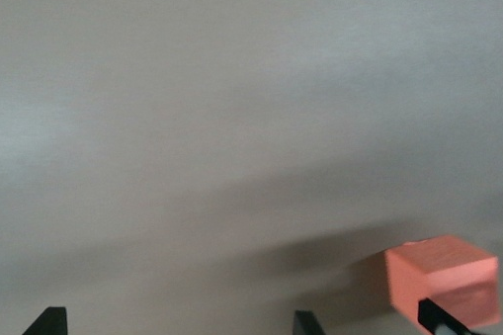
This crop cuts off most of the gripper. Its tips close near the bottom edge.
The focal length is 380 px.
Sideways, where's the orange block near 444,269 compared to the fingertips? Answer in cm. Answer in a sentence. I need to move sideways to line up with the orange block near 444,269, and the move is 20.2 cm right.
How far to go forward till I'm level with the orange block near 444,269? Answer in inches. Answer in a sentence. The approach-axis offset between the TCP and the orange block near 444,269 is 5.5 in.
